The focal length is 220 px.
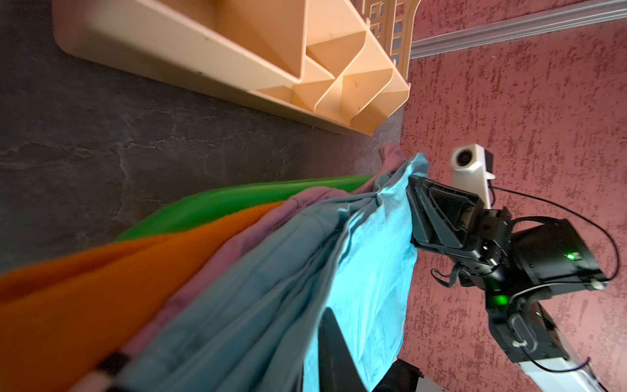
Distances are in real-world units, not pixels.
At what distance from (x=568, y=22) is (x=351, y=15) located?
681 mm

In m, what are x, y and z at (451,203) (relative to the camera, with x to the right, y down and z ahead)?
(0.172, 0.011, 0.269)

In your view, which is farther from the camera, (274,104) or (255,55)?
(274,104)

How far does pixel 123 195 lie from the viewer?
140mm

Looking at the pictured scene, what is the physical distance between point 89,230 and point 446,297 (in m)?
0.81

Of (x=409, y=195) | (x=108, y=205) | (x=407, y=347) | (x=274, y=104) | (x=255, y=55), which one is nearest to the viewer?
(x=255, y=55)

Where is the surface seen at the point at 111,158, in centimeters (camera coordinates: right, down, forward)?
(-12.1, -2.0, 13.3)

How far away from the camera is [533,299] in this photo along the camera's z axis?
270 mm

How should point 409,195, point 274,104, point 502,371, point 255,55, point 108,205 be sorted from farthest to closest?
1. point 502,371
2. point 409,195
3. point 274,104
4. point 108,205
5. point 255,55

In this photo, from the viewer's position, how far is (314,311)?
0.08 meters

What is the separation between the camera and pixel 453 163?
311 mm

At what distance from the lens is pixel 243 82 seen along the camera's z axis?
0.438ft

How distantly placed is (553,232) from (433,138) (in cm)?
46.8

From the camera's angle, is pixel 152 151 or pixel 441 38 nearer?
pixel 152 151

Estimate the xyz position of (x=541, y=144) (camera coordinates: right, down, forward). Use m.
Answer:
(0.565, -0.114, 0.537)

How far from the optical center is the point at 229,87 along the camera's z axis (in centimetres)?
14.4

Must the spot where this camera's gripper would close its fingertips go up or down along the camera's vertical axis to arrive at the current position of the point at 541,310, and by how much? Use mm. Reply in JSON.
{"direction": "down", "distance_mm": 93}

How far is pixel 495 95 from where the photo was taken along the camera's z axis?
582 mm

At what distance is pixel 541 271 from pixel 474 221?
0.10 m

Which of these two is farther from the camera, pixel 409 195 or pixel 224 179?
pixel 409 195

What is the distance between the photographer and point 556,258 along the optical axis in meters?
0.25

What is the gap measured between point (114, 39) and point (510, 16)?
2.596 feet

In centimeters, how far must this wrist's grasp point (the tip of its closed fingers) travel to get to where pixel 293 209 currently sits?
4.8

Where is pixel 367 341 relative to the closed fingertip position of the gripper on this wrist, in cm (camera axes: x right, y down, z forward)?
(5.9, 9.5, 13.5)

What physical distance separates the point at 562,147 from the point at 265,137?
0.70 m

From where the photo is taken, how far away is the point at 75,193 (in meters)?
0.12

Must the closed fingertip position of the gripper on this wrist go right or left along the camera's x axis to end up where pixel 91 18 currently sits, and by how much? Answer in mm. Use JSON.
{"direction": "left", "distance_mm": 79}
